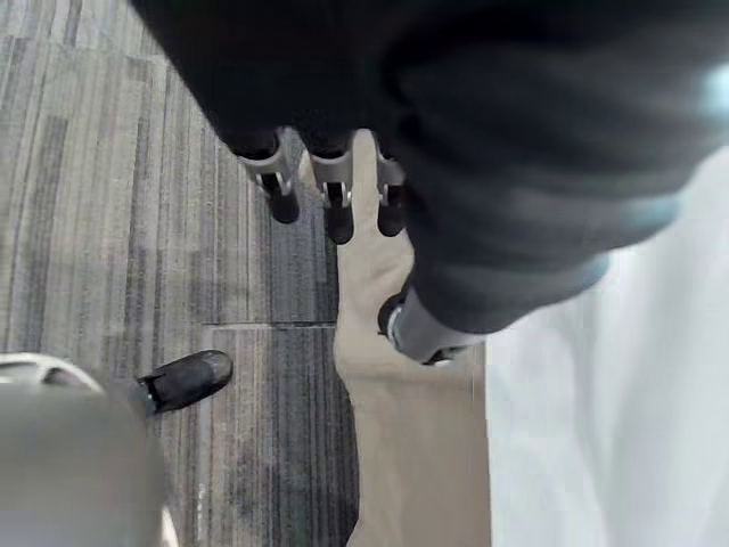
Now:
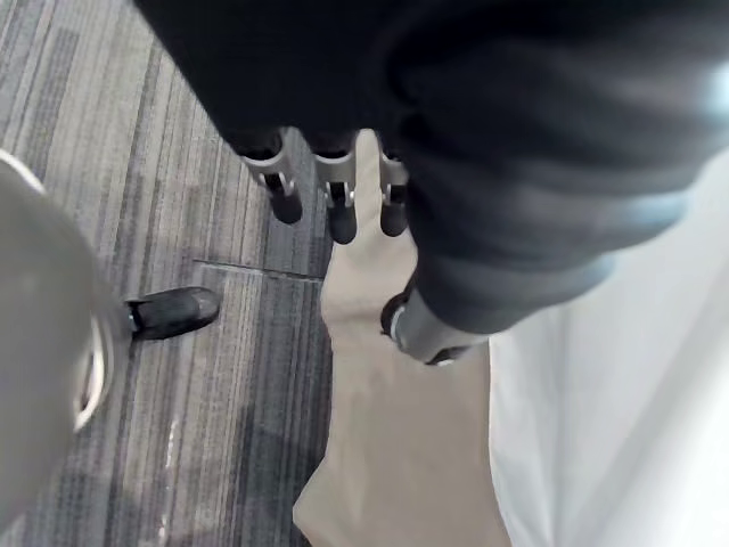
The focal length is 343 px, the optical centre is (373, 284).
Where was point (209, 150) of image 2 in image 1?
[205, 214]
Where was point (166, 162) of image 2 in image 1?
[166, 231]
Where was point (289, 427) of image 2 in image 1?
[316, 481]
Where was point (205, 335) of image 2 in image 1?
[222, 398]
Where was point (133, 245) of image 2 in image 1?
[142, 318]
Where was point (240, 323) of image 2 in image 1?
[255, 380]
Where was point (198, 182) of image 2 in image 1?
[199, 247]
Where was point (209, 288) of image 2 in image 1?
[220, 350]
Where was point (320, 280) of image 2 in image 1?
[329, 326]
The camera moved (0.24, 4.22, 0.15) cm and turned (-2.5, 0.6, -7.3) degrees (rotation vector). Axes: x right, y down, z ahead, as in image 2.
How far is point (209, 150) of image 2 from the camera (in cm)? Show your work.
In image 1: (205, 214)
Lens distortion: small
With the camera's turn undone = (205, 214) rotated by (2.5, -0.6, 7.3) degrees = (210, 176)
Disparity in y = 176 - 150 = 26 px
Pixels from centre = 176 - 284 = -108 px
Depth = (focal length * move down - pixels from centre * move ahead) / disparity = (343 * 4.22 - (-108) * 0.15) / 26 = (1447.46 - (-16.2)) / 26 = 1463.66 / 26 = 56.3 cm
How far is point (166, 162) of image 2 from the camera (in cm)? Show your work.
In image 1: (166, 231)
Lens distortion: small
With the camera's turn undone = (166, 231) rotated by (2.5, -0.6, 7.3) degrees = (169, 189)
Disparity in y = 189 - 162 = 27 px
Pixels from centre = 189 - 284 = -95 px
Depth = (focal length * move down - pixels from centre * move ahead) / disparity = (343 * 4.22 - (-95) * 0.15) / 27 = (1447.46 - (-14.25)) / 27 = 1461.71 / 27 = 54.1 cm
